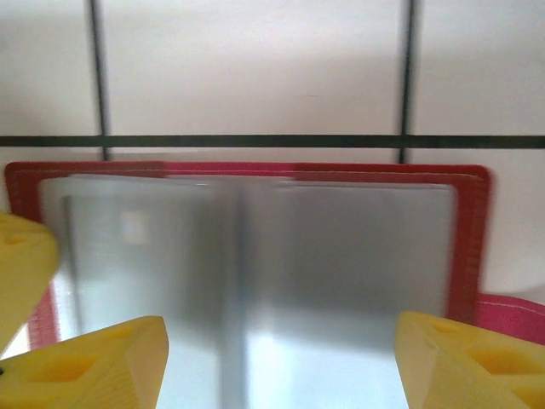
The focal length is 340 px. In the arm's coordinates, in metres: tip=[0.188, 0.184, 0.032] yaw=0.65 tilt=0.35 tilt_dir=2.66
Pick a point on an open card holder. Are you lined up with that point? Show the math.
Open card holder: pixel (324, 256)
Where the gripper would land: (287, 304)
Gap right in the picture ≈ 0.012 m
Gap up in the picture ≈ 0.017 m
Picture right, in the arm's axes = (cos(yaw), sin(yaw)) = (cos(0.65), sin(0.65)) = (0.796, 0.605)
Picture up, in the arm's axes = (-sin(yaw), cos(yaw)) = (-0.605, 0.796)
Move = gap right * picture right + gap up * picture up = 0.012 * (0.796, 0.605) + 0.017 * (-0.605, 0.796) = (-0.001, 0.021) m
New position = tip + move = (0.188, 0.184) + (-0.001, 0.021) = (0.187, 0.205) m
Distance to move = sqrt((-0.001)^2 + 0.021^2) = 0.021 m
Lined up (within 0.02 m)? 0.021 >= 0.02, so no
